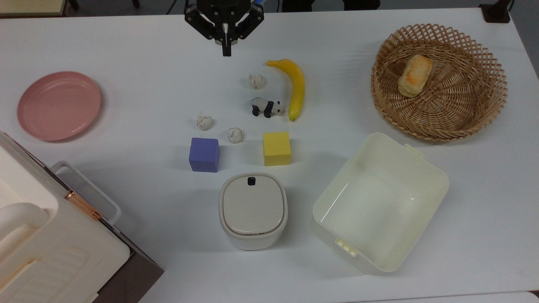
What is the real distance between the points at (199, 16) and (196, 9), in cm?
1.4
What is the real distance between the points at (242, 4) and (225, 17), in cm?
3.6
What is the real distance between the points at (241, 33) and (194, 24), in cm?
7.8
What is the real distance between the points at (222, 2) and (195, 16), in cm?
7.6
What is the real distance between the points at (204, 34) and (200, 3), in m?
0.061
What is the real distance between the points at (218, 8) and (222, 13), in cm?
1.1
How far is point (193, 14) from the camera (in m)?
0.595
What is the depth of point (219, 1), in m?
0.539
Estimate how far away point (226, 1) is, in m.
0.540
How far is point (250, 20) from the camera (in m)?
0.610
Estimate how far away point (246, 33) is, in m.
0.628
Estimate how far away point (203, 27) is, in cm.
61.0
